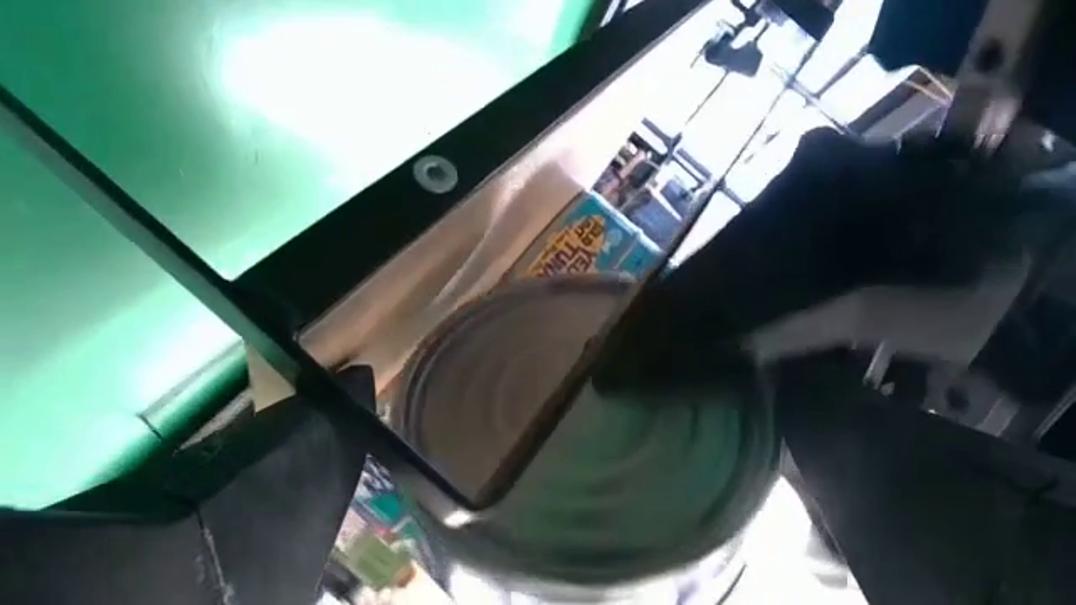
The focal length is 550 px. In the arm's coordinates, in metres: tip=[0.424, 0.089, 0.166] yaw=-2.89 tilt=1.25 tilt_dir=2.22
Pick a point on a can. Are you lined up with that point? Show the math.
Can: pixel (644, 484)
Where the gripper would land if it went straight down: (591, 397)
Error right in the picture ≈ -0.006 m, after correcting for the viewing angle (in raw pixels, the point is right of the landing spot)
Error up in the picture ≈ 0.010 m, after correcting for the viewing angle (in raw pixels, the point is below the landing spot)
Picture right, in the arm's axes = (cos(yaw), sin(yaw)) = (cos(-2.89), sin(-2.89)) = (-0.969, -0.249)
Picture up, in the arm's axes = (-sin(yaw), cos(yaw)) = (0.249, -0.969)
Move = error right × picture right + error up × picture up = -0.006 × (-0.969, -0.249) + 0.010 × (0.249, -0.969) = (0.008, -0.008) m
Target = tip + move = (0.424, 0.089) + (0.008, -0.008) = (0.432, 0.081) m
Length of the move = √(0.008² + (-0.008)²) = 0.011 m
Lined up (within 0.02 m)? 0.011 < 0.02, so yes
